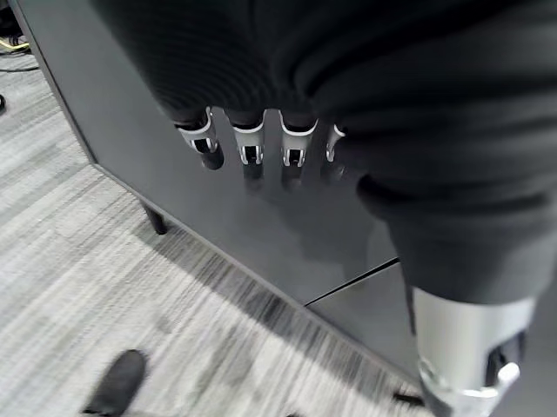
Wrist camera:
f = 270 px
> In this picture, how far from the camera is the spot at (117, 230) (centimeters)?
67.0 centimeters.
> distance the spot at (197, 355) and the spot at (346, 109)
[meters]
0.644 meters.
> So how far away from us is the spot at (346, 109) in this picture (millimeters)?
62 millimeters.
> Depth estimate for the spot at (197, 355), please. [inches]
23.2 inches.
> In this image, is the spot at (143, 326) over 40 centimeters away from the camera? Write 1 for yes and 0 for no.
1
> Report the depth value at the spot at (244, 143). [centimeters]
15.7 centimeters.
